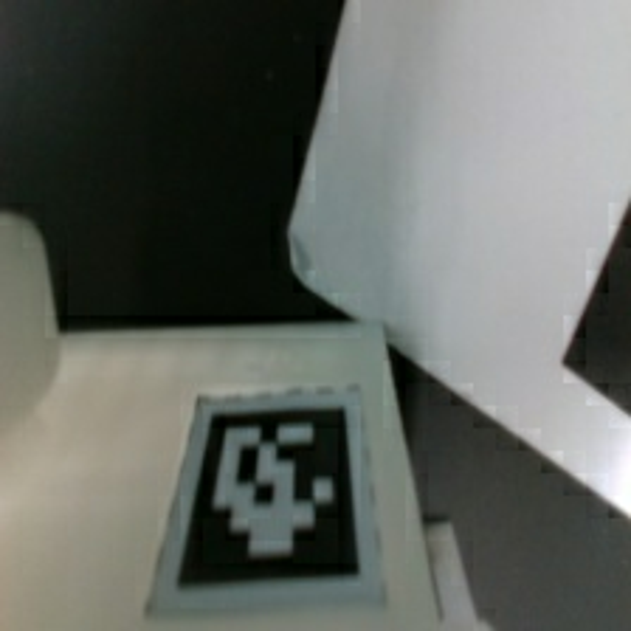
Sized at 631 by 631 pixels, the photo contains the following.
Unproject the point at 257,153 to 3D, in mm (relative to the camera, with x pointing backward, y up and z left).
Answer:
(-73, 15, 10)

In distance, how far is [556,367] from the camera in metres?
0.083

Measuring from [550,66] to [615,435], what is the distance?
4.4cm

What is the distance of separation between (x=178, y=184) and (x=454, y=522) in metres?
0.065

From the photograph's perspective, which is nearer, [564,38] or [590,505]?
[564,38]

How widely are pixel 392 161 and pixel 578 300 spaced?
3.7cm

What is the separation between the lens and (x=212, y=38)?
0.069m

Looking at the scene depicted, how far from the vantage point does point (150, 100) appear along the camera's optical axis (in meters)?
0.071

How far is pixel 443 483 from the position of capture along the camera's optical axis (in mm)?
90

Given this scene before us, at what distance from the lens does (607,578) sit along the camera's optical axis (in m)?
0.096

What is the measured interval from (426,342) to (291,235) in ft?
0.089

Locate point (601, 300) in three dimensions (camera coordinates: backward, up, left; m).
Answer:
(-0.080, 0.001, -0.051)

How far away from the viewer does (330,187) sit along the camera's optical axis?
0.075m

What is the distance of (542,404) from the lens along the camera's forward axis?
85 millimetres

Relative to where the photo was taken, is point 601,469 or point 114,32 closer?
point 114,32

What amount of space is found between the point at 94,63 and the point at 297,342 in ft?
0.133

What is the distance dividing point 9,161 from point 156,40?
28 millimetres

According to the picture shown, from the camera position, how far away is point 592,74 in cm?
7.1

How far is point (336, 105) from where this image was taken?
0.235 feet

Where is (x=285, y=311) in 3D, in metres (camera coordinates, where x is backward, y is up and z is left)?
(-0.080, 0.000, 0.006)
